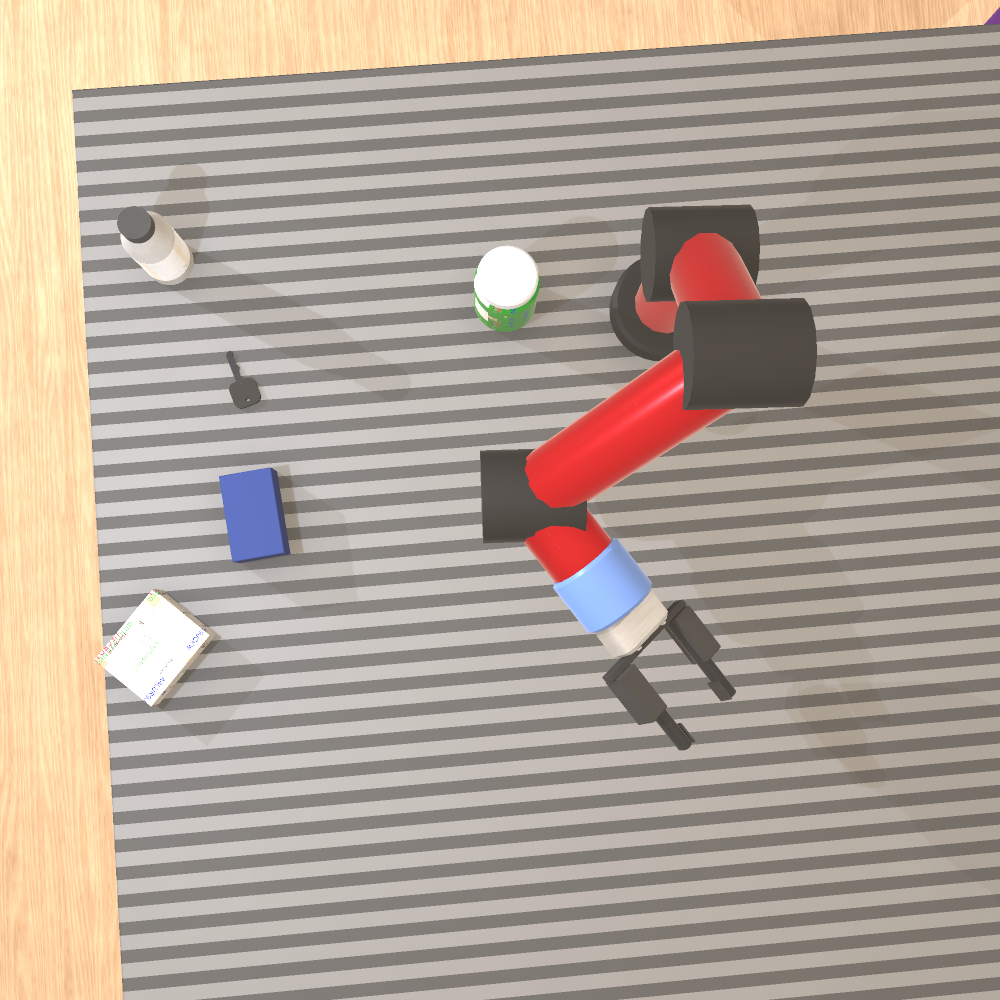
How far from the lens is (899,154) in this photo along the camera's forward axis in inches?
44.44

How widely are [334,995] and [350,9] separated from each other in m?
1.507

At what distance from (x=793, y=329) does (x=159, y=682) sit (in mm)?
659

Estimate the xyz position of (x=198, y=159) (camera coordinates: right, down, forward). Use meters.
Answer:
(-0.302, -0.341, 1.111)

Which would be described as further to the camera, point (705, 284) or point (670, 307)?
point (670, 307)

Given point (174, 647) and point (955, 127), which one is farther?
point (955, 127)

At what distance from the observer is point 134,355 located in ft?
3.583

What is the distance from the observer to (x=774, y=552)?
109.1cm

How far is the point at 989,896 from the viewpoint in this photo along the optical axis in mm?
1067

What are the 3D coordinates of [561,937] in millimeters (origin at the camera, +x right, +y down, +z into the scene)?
(59, 417, 1054)

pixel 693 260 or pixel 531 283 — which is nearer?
pixel 693 260

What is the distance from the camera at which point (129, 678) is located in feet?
3.404

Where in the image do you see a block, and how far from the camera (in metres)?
[254,515], 1.045 metres

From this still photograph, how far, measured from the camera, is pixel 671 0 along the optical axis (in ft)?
6.069

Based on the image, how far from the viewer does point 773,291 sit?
1.113 meters

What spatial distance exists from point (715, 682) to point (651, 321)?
1.129ft

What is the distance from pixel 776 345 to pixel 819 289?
0.407 meters

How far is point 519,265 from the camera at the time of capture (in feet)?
3.314

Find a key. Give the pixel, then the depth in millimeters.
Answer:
(242, 386), 1089 millimeters
